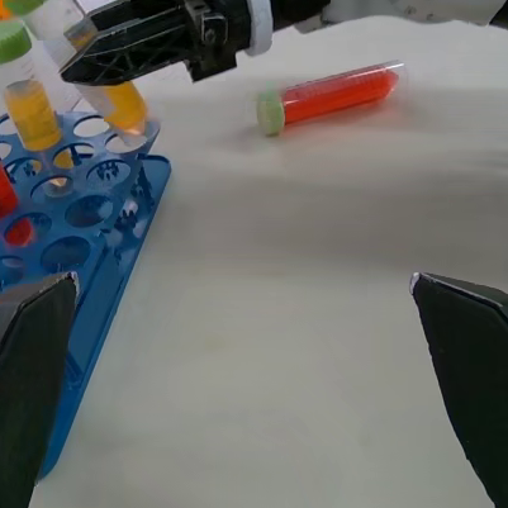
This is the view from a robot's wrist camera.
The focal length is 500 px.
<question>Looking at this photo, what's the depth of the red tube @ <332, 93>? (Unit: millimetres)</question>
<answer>From the lens, the red tube @ <332, 93> is about 380 millimetres away.</answer>
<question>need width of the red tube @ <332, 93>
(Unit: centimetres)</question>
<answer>The red tube @ <332, 93> is approximately 2.8 centimetres in width.</answer>
